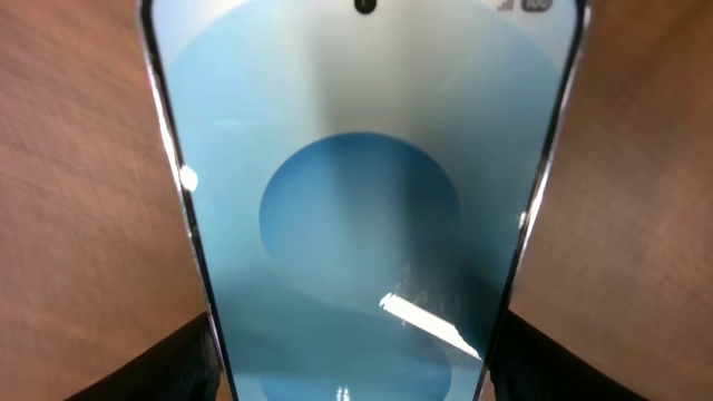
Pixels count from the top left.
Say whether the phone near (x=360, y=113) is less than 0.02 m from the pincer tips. nope
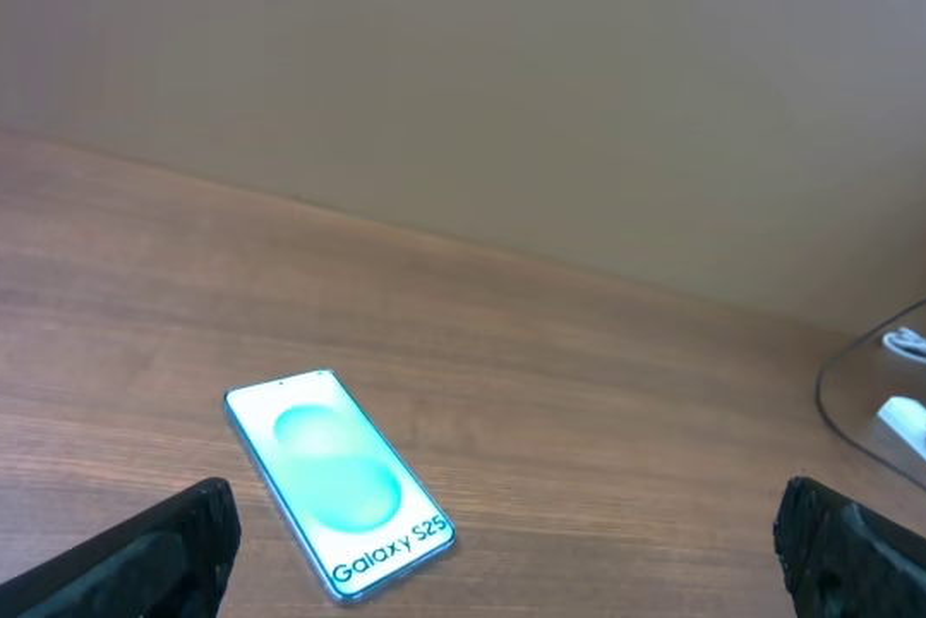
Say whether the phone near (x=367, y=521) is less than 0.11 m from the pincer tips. nope
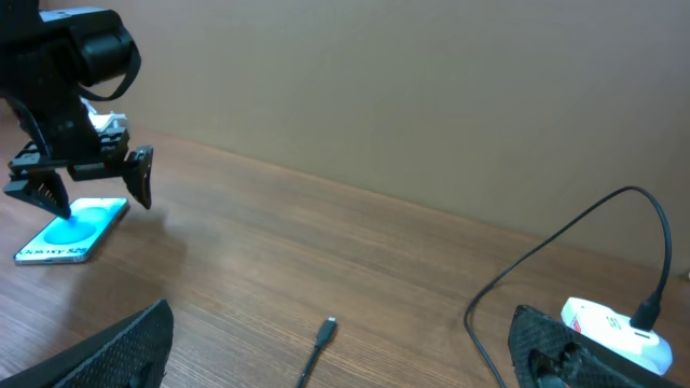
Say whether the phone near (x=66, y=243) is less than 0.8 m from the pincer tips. yep
